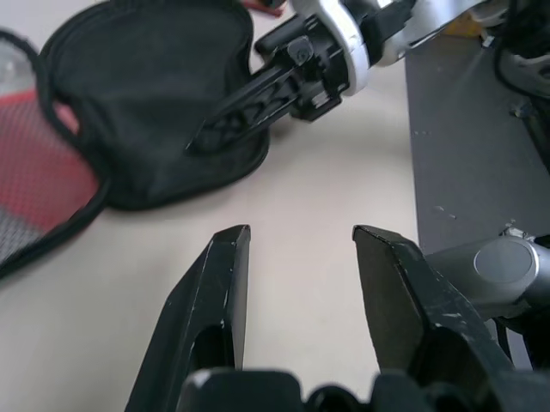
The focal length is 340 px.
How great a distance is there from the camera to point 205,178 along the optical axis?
0.21 metres

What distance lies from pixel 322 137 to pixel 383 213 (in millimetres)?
80

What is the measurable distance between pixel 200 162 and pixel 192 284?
0.523 feet

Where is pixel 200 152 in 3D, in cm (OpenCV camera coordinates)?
(-4.5, -3.4, 20.9)

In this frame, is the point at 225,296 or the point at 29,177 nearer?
the point at 225,296

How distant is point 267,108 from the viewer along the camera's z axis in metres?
0.20

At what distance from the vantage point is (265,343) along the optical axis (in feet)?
0.54

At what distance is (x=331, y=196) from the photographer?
0.763 ft

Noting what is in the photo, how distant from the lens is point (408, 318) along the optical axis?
0.220 ft

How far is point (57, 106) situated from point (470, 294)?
41.7 centimetres

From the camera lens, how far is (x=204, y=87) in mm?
267

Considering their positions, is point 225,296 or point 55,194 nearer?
point 225,296

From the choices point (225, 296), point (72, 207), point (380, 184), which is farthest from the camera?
point (380, 184)

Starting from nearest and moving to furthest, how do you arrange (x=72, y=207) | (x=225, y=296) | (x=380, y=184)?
(x=225, y=296) < (x=72, y=207) < (x=380, y=184)

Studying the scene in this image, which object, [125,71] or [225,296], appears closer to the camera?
[225,296]

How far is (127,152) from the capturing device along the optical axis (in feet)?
0.71

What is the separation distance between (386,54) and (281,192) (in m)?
0.11

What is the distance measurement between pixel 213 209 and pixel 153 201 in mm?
35

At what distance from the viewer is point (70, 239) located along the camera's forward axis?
18.0cm

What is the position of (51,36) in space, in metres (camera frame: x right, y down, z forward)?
(-0.194, -0.149, 0.294)

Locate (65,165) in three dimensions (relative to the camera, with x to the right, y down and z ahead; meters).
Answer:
(-0.125, -0.025, 0.202)

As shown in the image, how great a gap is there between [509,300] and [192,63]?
0.38 m

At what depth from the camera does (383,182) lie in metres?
0.25
